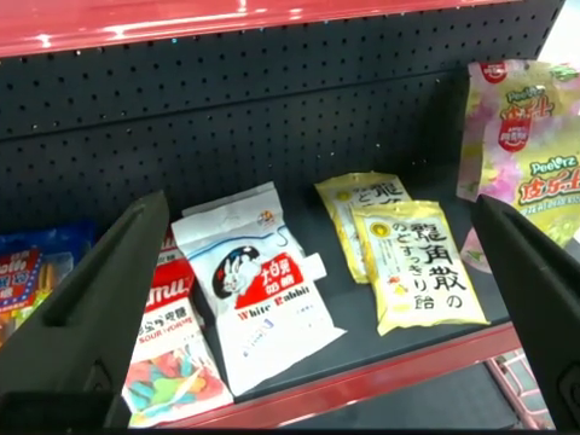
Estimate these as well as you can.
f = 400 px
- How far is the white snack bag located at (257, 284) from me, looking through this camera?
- 45.7cm
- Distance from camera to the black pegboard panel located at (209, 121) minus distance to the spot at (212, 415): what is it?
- 9.8cm
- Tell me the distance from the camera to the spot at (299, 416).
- 43.1cm
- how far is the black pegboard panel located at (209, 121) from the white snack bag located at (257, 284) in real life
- 21.2cm
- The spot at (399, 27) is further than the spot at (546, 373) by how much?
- 39.4cm
